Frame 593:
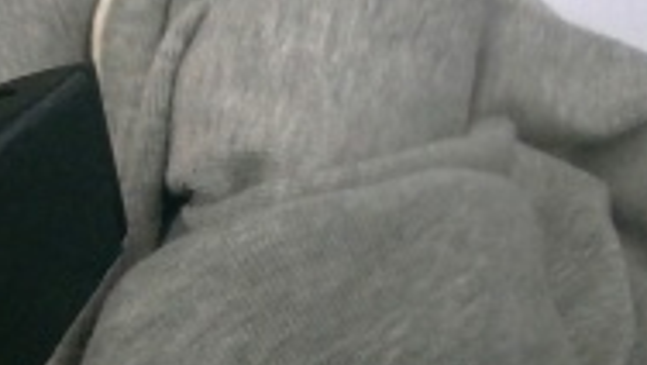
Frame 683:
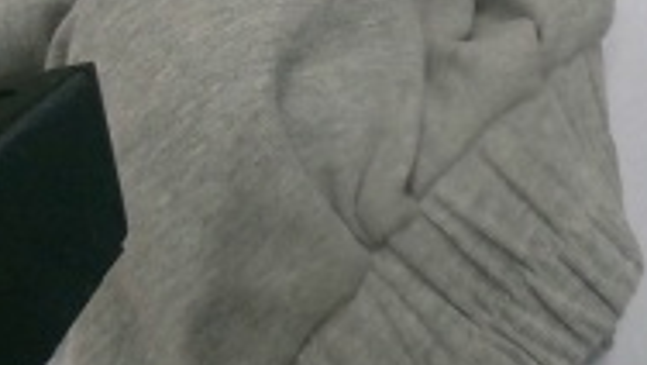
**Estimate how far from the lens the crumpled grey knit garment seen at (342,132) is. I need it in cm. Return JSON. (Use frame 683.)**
{"estimate_cm": 13.8}

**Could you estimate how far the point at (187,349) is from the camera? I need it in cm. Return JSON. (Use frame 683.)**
{"estimate_cm": 13.7}

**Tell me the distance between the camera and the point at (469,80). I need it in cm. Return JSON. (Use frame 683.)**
{"estimate_cm": 15.0}

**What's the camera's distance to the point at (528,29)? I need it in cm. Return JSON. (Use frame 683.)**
{"estimate_cm": 15.7}

